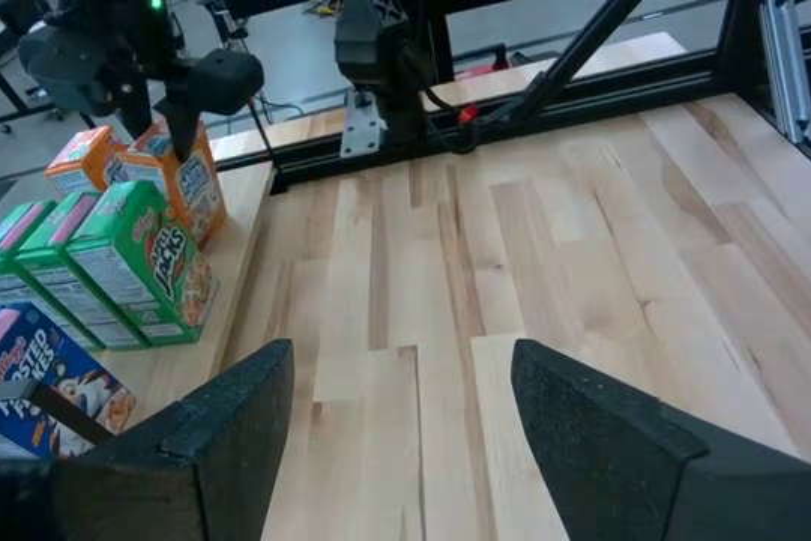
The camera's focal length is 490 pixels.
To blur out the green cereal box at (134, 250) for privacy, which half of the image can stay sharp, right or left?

right

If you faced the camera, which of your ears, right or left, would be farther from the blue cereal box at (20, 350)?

left

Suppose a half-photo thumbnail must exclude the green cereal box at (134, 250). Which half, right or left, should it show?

right

